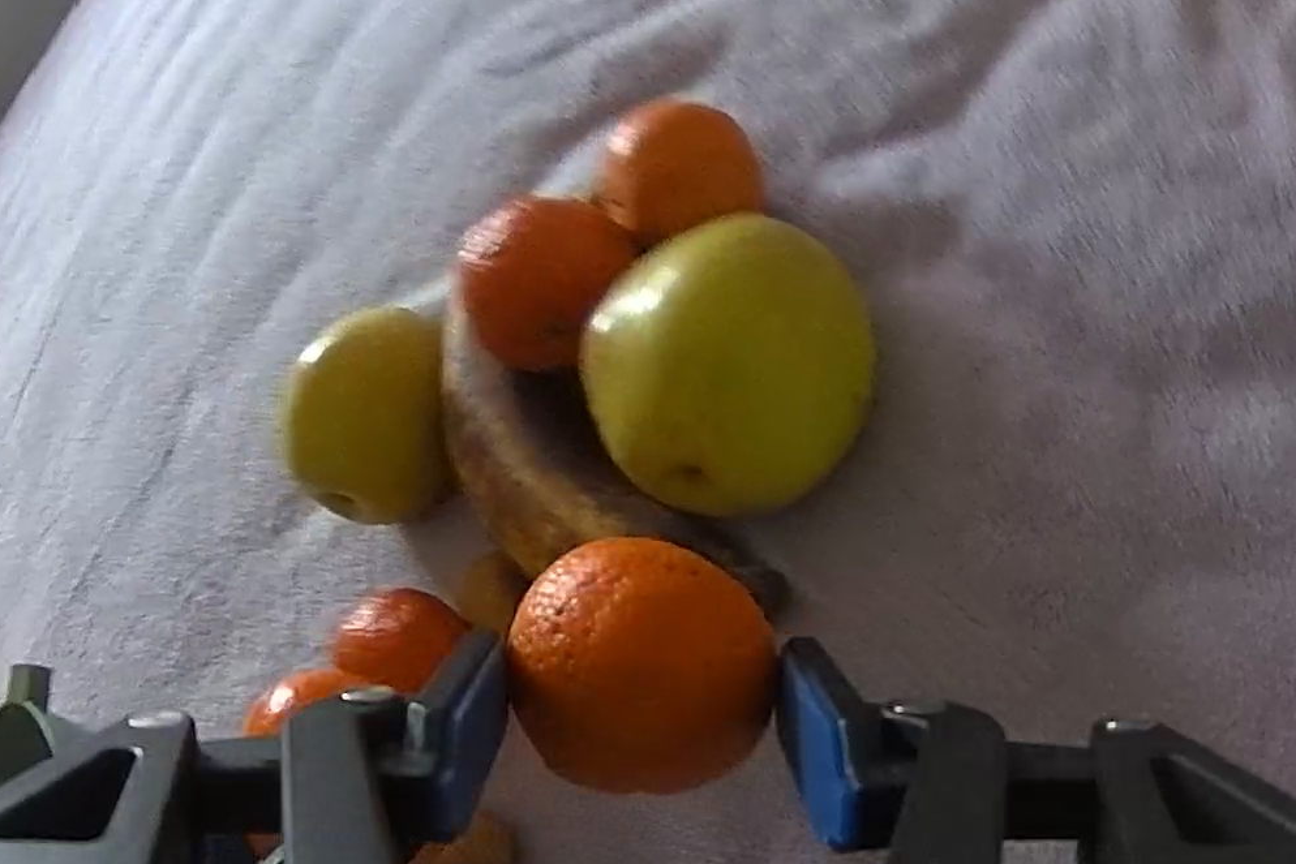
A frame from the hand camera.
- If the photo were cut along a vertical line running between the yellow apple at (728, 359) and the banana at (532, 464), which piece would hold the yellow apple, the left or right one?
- right
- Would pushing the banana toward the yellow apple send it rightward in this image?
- yes
